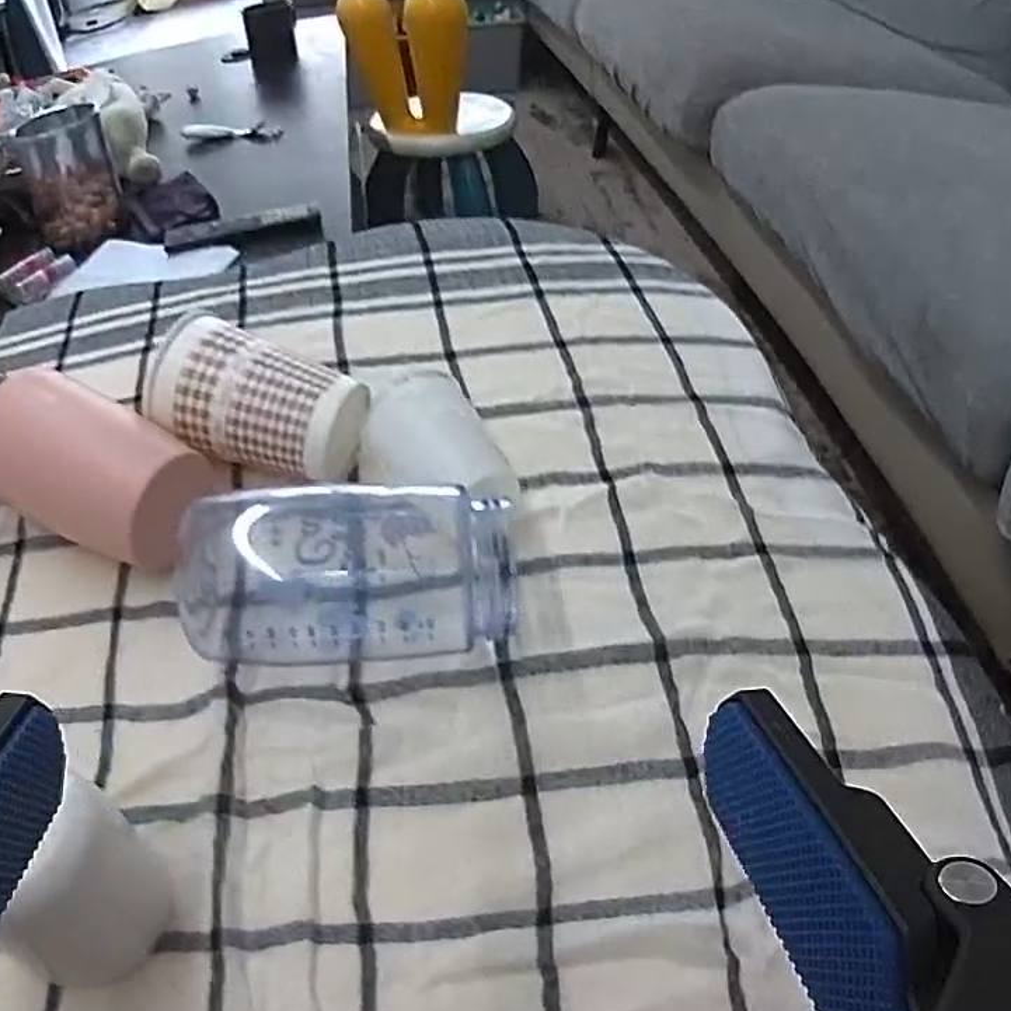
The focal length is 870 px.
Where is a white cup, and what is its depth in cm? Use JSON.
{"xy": [93, 902], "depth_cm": 23.0}
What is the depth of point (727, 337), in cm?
46.9
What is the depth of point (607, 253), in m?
0.55
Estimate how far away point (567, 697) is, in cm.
31.7
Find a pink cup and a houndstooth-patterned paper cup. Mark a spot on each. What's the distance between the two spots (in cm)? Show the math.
Pink cup: at (70, 459), depth ~ 37.0 cm
Houndstooth-patterned paper cup: at (226, 390), depth ~ 39.7 cm
Gap in the image plane ~ 7.4 cm
Depth gap = 39.7 - 37.0 = 2.7 cm
Total distance = sqrt(gap in the image plane**2 + depth gap**2) = sqrt(7.4**2 + 2.7**2) = 7.9 cm
